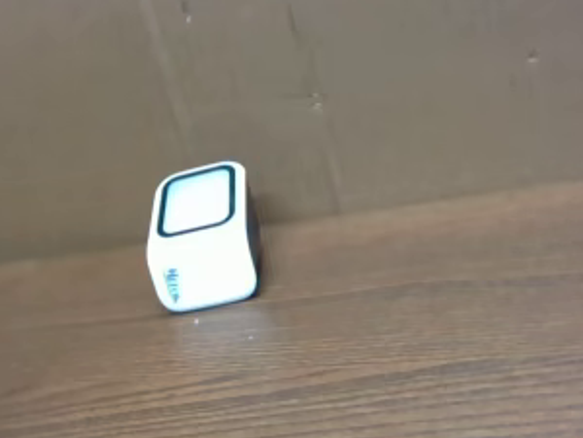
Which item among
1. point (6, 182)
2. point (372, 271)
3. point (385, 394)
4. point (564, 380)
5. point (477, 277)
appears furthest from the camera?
point (6, 182)

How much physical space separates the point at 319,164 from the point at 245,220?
132 mm

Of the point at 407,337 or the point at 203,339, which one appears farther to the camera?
the point at 203,339

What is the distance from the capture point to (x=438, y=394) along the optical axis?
1.215ft

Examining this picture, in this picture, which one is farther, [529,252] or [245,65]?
[245,65]

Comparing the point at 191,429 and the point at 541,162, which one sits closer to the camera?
the point at 191,429

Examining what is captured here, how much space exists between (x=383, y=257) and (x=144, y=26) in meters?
0.322

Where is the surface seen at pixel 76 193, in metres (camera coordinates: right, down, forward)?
(-0.251, -0.029, 0.724)

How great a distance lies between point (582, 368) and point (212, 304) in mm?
290

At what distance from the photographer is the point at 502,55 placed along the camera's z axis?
0.554 meters

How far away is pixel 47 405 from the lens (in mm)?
461

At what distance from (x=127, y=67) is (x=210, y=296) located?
10.43 inches

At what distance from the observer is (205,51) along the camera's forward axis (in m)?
0.615

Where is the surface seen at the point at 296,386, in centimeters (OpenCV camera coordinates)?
(0.3, 11.0, 41.0)

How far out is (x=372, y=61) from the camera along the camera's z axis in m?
0.581

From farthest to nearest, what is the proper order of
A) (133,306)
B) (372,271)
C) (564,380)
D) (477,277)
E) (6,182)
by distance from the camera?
(6,182) > (133,306) > (372,271) > (477,277) > (564,380)

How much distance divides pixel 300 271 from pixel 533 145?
0.780 ft

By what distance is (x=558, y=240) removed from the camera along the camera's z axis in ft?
1.630

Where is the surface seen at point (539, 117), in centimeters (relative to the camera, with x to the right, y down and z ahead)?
(21.6, -8.8, 56.9)

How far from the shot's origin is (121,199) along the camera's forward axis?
71.2 centimetres

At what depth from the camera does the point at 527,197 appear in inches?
22.72

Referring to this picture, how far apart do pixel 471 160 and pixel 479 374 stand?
0.270 meters

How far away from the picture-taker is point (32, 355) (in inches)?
21.34
